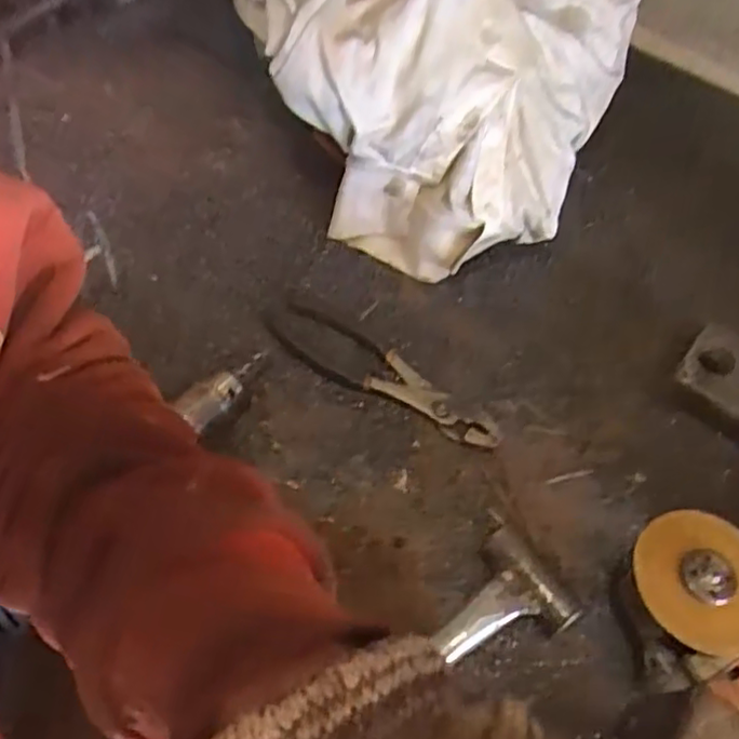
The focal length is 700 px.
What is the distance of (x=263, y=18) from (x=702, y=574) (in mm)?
454

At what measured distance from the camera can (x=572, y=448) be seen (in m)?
0.517

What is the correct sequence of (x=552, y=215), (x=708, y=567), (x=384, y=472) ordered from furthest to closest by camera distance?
(x=552, y=215) → (x=384, y=472) → (x=708, y=567)

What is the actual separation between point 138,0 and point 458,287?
413 millimetres

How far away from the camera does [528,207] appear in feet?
1.771

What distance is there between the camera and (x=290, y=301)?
1.829ft

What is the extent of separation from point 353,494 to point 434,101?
11.20 inches

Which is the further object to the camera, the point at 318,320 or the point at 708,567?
the point at 318,320

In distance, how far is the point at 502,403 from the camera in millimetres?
525

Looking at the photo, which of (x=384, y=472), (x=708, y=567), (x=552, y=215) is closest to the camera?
(x=708, y=567)

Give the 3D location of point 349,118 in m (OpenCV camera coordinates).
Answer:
(-0.014, -0.181, 0.503)

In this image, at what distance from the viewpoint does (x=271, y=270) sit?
56.6 cm

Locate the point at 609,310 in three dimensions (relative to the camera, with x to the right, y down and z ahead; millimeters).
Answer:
(195, -48, 566)

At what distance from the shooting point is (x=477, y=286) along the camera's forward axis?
586 millimetres

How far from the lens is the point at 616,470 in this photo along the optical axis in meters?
0.507

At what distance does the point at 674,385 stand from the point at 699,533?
15.9 centimetres

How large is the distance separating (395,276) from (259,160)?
17.4cm

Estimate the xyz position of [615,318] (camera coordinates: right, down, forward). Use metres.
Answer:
(0.199, -0.041, 0.563)

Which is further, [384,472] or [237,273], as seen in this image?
[237,273]

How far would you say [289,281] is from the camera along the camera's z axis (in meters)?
0.562

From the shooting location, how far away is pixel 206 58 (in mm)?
651

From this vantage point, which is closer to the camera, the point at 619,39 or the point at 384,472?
the point at 384,472
